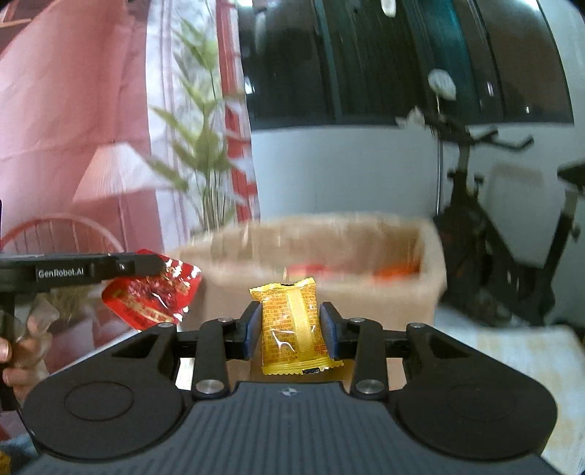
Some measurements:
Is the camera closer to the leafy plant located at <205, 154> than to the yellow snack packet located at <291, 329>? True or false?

False

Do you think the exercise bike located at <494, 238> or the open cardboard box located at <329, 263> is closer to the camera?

Of the exercise bike located at <494, 238> and the open cardboard box located at <329, 263>, the one in front from the camera's view is the open cardboard box.

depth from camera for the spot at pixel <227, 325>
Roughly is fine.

Relative to the camera, the spot at pixel <227, 325> sits at a depth of 10 centimeters.

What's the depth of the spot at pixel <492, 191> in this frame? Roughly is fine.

The range from the camera to the spot at pixel <492, 191> is 110 centimeters.

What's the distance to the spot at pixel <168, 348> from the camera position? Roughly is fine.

The depth of the spot at pixel <168, 348> is 7 centimeters.

